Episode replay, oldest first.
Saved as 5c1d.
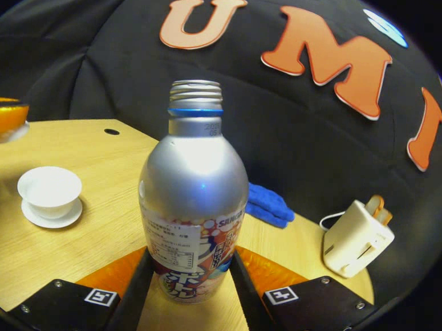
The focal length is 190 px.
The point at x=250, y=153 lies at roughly 45.8 cm from the camera.
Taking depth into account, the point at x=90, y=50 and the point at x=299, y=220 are 96.9 cm apart.
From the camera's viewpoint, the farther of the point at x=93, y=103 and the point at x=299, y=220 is the point at x=93, y=103.
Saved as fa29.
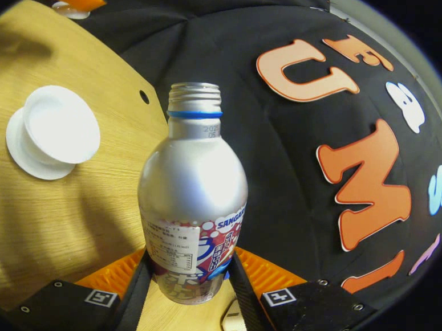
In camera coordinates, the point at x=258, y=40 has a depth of 47.3 cm.
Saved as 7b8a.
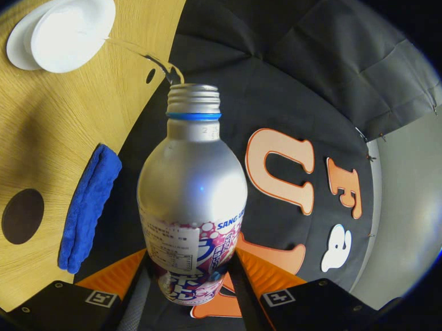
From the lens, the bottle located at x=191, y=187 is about 7.4 cm away.
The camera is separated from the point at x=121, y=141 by 42.9 cm.
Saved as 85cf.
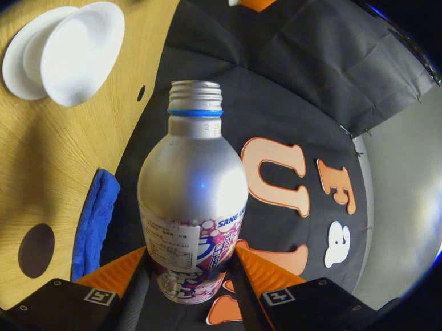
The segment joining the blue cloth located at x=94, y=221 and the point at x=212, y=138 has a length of 32.9 cm.
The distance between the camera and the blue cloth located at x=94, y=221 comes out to 27.3 cm.
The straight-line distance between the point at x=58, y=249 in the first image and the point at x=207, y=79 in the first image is 50.5 cm.
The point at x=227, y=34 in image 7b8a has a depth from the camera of 53.0 cm.
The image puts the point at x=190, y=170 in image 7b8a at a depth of 7.6 cm.
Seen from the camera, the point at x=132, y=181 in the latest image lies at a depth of 45.3 cm.
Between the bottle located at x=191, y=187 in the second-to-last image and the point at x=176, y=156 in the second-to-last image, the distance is 1.7 cm.
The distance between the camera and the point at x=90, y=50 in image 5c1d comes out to 43.0 cm.
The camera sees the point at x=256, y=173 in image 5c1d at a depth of 46.9 cm.
